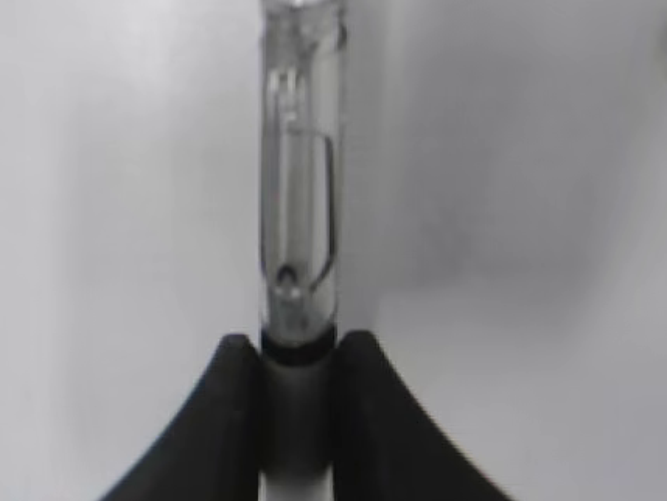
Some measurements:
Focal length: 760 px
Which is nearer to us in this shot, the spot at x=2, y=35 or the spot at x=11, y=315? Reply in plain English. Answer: The spot at x=2, y=35 is nearer the lens.
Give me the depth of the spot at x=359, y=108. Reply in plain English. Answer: Roughly 5.4 inches.
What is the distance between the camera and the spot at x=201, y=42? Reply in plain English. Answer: 5.2 inches, roughly.
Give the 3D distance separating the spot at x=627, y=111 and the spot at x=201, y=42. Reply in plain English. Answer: Somewhere around 3.0 inches.
